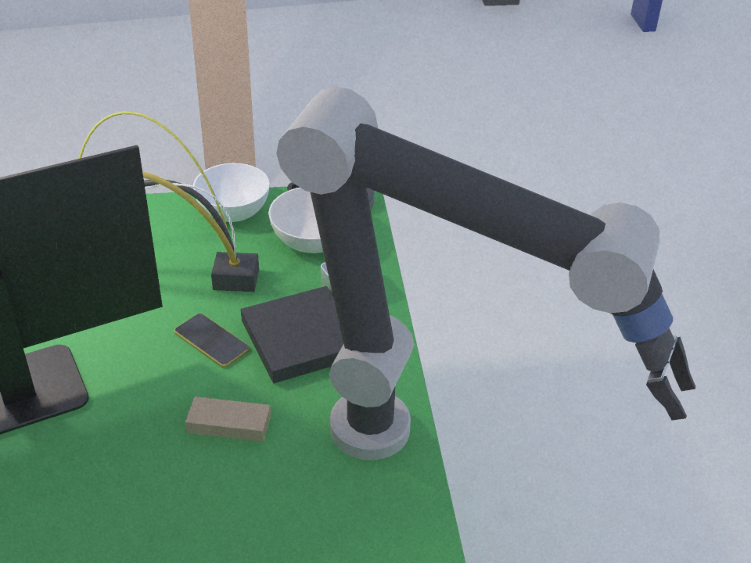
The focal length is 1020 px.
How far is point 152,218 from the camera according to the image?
7.246 feet

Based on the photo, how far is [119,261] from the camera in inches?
68.42

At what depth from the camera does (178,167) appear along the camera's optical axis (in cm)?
363.6

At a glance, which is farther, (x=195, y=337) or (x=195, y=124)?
(x=195, y=124)

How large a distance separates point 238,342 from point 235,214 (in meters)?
0.348

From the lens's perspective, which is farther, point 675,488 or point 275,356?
point 675,488

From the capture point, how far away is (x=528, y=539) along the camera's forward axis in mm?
2476

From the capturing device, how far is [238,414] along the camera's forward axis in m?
1.752

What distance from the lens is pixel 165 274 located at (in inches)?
81.41

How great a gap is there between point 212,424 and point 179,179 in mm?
1986

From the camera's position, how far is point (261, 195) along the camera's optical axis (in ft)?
7.330

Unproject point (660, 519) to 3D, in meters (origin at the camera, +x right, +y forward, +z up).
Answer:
(0.705, 2.531, -0.589)

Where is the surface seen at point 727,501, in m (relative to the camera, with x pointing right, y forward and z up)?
(0.886, 2.578, -0.555)

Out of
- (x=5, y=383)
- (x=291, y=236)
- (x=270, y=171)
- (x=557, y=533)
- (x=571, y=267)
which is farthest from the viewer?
(x=270, y=171)

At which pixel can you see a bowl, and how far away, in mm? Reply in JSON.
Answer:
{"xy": [235, 189], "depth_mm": 2266}

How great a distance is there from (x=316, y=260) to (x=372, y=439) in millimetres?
523

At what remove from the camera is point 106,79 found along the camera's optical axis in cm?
409.3

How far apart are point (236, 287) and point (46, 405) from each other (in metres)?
0.437
